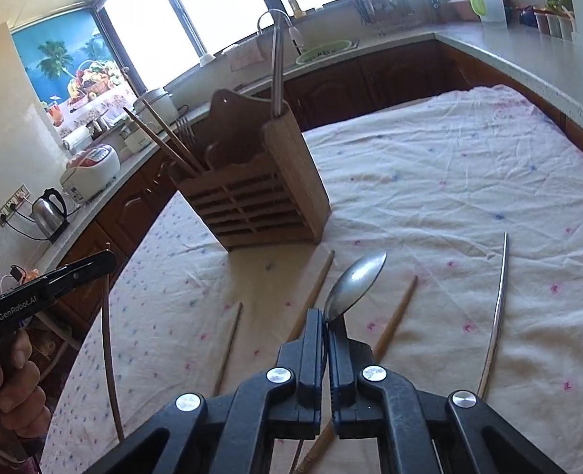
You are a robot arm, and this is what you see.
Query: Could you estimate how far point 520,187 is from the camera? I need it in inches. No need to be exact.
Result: Close to 9 in.
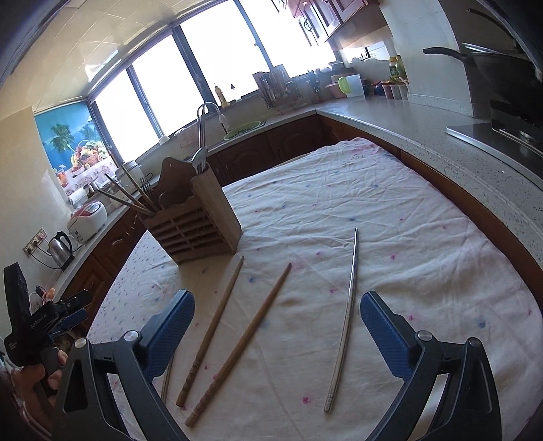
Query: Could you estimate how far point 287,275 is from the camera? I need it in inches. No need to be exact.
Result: Close to 10 in.
